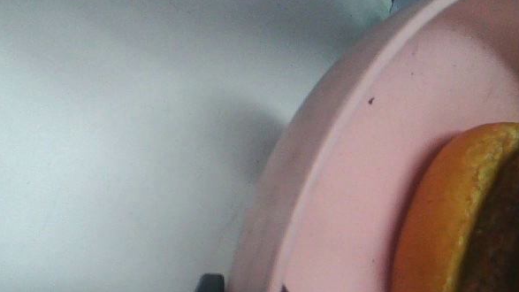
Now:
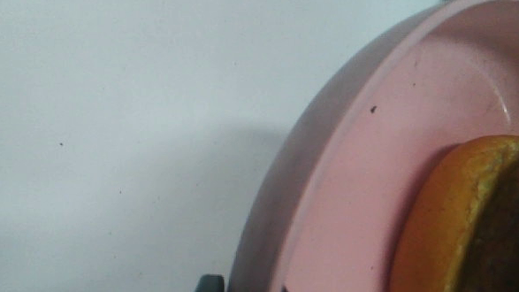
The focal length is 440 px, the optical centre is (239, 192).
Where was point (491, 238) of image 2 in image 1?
moved
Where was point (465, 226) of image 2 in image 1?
moved
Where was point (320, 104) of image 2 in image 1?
moved
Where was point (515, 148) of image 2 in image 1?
moved
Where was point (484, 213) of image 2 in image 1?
moved
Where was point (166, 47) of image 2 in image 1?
out of view
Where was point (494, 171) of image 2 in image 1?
moved
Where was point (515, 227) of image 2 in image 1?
moved
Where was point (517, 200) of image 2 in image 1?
moved
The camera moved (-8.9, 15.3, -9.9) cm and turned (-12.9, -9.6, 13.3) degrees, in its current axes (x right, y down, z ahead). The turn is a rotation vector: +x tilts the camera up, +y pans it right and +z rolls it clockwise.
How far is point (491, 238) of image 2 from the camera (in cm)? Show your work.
Same point in image 1: it moved, so can't triangulate
Depth by eye ≈ 12.8 cm
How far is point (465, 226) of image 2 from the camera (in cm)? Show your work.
Same point in image 1: it moved, so can't triangulate
Depth by eye ≈ 13.2 cm
